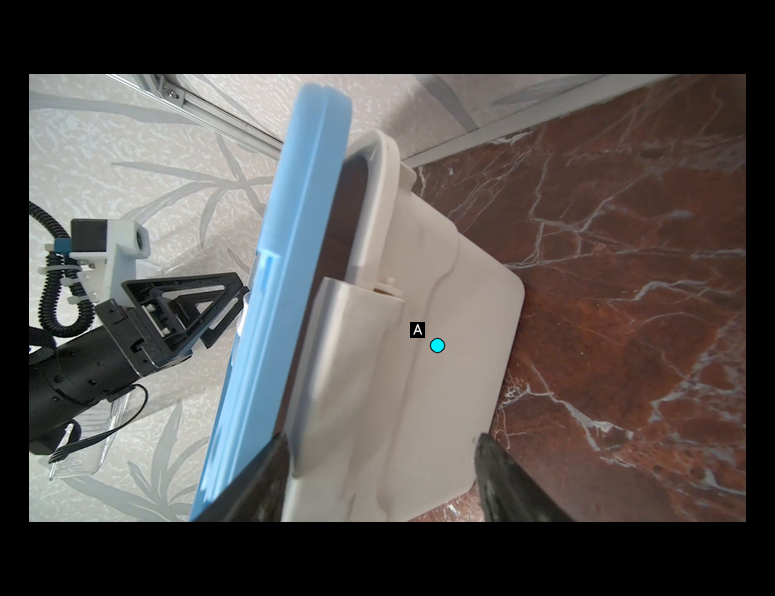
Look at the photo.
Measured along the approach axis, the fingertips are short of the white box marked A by 6 cm.
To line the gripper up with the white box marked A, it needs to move 4 cm to the right.
